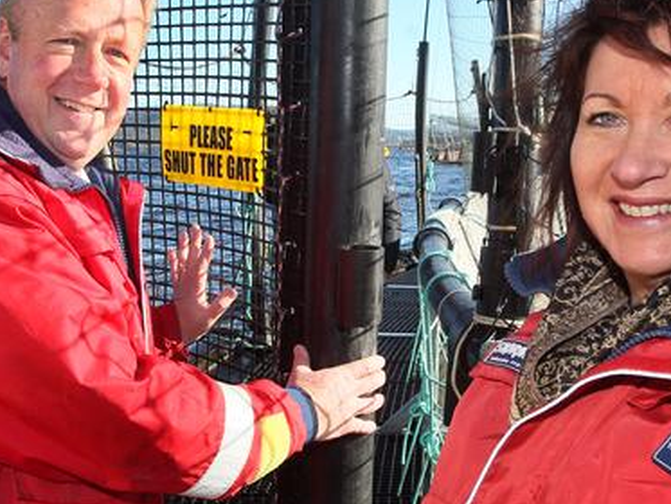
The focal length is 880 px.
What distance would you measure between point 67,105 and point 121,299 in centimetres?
49

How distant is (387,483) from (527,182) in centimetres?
256

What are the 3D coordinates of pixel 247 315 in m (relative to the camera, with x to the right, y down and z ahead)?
(-0.28, 0.21, 2.88)

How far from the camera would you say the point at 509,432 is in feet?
4.77

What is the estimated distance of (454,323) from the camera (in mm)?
3139

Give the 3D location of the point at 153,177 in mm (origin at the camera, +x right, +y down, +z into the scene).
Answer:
(-503, -206, 2559)

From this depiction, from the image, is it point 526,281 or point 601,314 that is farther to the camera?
point 526,281

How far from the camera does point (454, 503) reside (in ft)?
5.12

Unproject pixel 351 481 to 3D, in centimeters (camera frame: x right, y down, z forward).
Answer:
(4, 58, 220)

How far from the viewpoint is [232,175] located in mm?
2258

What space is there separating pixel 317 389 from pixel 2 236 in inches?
29.0

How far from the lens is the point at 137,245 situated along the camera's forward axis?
7.02 ft

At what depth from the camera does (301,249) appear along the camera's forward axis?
214 centimetres

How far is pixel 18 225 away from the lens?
1679mm

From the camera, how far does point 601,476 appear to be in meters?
1.21

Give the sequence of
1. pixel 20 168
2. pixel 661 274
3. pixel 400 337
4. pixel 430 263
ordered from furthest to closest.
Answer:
pixel 400 337
pixel 430 263
pixel 20 168
pixel 661 274

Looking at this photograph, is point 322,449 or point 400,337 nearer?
point 322,449

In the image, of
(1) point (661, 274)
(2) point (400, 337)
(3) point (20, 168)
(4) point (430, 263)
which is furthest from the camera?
(2) point (400, 337)

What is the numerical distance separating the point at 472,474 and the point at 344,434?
60 cm

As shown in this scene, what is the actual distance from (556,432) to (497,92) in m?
1.96

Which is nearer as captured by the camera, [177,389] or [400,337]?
[177,389]

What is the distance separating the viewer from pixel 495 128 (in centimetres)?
315

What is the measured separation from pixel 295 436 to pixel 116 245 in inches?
21.9
